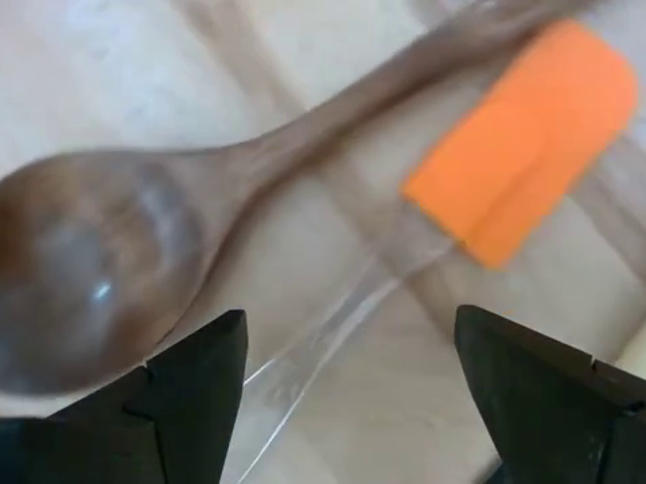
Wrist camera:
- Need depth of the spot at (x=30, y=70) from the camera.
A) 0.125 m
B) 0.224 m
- A) 0.125 m
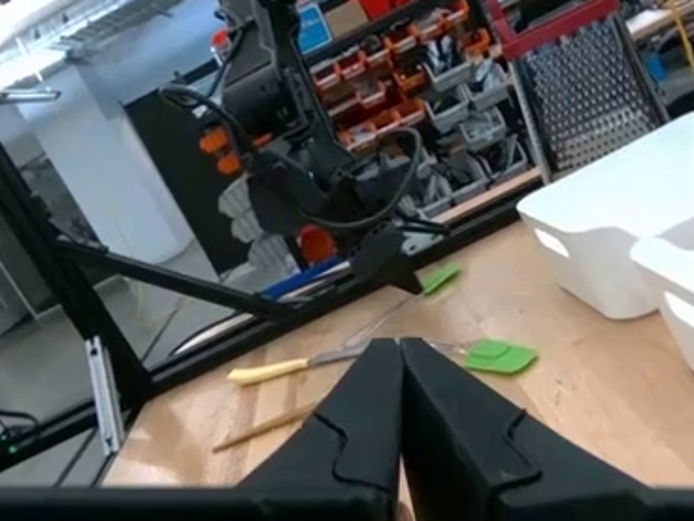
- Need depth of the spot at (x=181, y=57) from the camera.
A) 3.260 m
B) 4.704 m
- B) 4.704 m
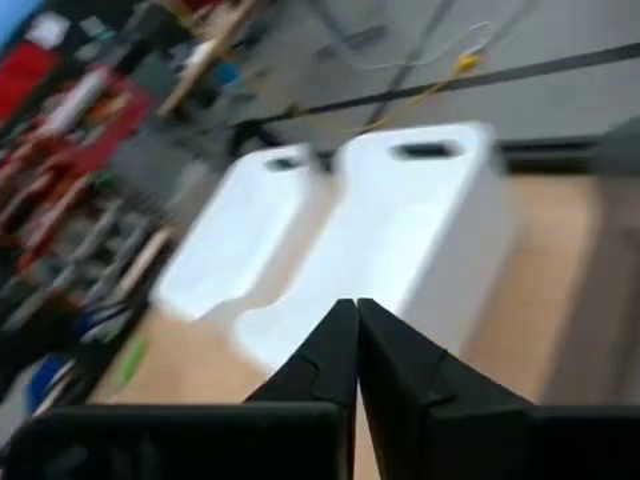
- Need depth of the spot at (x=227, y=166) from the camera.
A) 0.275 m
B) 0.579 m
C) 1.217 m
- B) 0.579 m
